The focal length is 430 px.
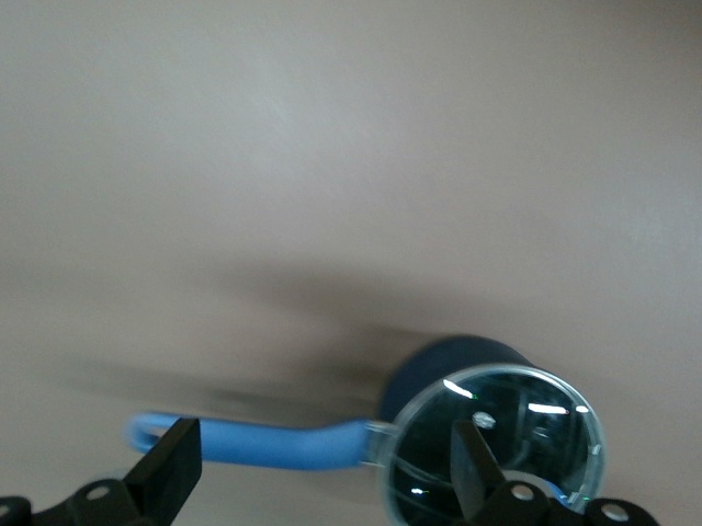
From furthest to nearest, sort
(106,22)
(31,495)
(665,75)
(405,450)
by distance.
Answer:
(31,495), (665,75), (106,22), (405,450)

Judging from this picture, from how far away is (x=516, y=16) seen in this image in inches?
13.46

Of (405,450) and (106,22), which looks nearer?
(405,450)

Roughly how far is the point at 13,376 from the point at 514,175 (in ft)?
1.517

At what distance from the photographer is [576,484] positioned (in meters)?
0.313

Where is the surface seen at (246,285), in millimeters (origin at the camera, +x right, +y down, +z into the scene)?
(-92, 15, 362)

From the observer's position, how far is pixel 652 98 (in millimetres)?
359

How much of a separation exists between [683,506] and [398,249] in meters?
0.395

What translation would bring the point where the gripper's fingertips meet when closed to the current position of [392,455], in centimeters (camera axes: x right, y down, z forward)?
(3.7, 7.0, 13.4)

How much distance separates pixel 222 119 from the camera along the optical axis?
340 mm

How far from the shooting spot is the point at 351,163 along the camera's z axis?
0.352 meters

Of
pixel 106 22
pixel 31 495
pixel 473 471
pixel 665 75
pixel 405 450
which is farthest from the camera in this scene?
pixel 31 495

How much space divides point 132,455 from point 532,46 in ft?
1.623

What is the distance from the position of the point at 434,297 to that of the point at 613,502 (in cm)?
28.0

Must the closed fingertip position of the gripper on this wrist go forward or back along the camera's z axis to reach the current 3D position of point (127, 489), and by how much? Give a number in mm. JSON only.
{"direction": "back", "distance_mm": 57}

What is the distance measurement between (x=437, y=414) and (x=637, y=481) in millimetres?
277

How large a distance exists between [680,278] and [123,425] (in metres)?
0.522

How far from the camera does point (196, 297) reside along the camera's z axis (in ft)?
1.185

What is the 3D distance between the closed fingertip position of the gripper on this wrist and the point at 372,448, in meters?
0.162

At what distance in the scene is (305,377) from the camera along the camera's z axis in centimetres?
37.9

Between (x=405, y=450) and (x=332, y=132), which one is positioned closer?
(x=405, y=450)

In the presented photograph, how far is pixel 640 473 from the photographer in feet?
1.370

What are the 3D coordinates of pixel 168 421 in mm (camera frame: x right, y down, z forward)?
(-123, 102, 279)

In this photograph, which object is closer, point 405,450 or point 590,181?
point 405,450

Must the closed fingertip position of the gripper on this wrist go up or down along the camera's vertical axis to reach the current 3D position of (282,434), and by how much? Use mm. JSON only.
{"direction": "down", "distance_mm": 54}

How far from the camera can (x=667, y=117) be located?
36.2cm

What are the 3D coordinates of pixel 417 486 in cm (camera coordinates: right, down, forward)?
(4.5, 15.7, 30.4)
